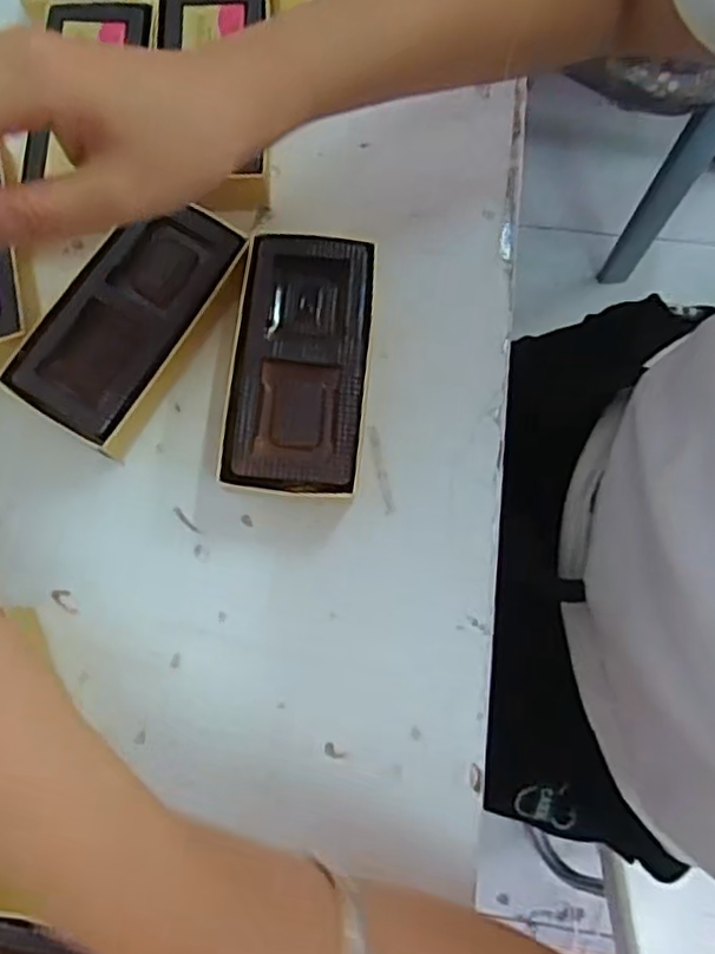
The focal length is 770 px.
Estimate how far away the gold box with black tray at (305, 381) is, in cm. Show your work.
Endpoints: (313, 236), (285, 493)
Actual span ~ 11.4 cm
Span in pixels = sqrt((313 - 285)**2 + (493 - 236)**2) = 259 px
Distance = focal length * actual span / span in pixels = 770 * 11.4 / 259 = 33.9 cm
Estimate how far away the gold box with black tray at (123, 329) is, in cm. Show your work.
Endpoints: (203, 212), (48, 419)
Actual span ~ 11.8 cm
Span in pixels = sqrt((203 - 48)**2 + (419 - 212)**2) = 259 px
Distance = focal length * actual span / span in pixels = 770 * 11.8 / 259 = 35.1 cm
